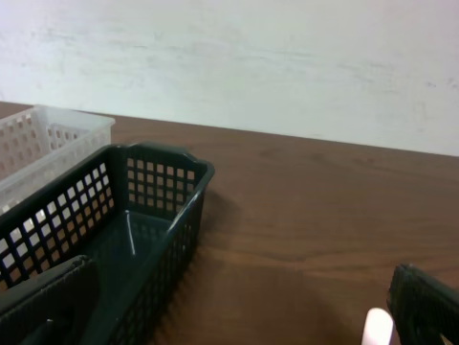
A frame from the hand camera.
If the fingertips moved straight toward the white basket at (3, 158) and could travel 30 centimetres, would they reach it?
No
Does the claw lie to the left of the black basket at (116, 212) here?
No
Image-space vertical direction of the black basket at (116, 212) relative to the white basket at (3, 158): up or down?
down
